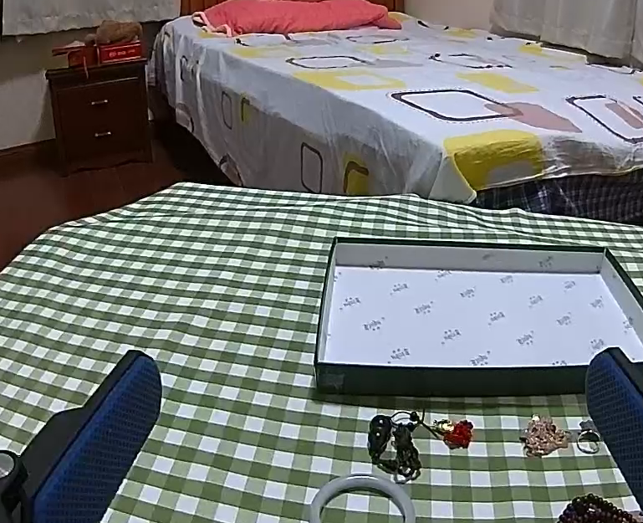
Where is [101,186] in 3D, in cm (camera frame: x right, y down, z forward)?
(-90.0, -28.6, 195.0)

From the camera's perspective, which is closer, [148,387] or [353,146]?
[148,387]

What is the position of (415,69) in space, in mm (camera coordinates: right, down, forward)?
(247, -508, 1289)

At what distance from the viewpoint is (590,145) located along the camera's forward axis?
0.894 metres

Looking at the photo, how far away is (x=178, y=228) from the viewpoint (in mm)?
648

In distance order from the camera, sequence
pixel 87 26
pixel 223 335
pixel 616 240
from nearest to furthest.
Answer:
pixel 223 335, pixel 616 240, pixel 87 26

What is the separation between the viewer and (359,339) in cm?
46.5

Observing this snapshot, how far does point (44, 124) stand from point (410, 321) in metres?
2.353

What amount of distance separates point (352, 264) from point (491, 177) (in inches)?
13.69

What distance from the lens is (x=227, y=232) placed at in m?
0.642

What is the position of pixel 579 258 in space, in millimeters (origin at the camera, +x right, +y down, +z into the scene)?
(297, 1, 544)

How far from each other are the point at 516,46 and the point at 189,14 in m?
1.536

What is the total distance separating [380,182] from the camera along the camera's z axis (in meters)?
0.891

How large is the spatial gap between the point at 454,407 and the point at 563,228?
42.7 cm

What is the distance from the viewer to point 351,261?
570 mm

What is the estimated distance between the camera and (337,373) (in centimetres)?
39.3

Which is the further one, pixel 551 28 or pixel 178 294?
pixel 551 28

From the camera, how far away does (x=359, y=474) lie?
33.7 centimetres

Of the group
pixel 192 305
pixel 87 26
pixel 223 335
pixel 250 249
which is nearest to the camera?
pixel 223 335

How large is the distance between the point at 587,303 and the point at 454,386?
8.52 inches

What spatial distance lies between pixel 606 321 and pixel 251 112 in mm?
1089

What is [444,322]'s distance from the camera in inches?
19.10

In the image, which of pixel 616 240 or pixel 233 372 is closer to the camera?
pixel 233 372
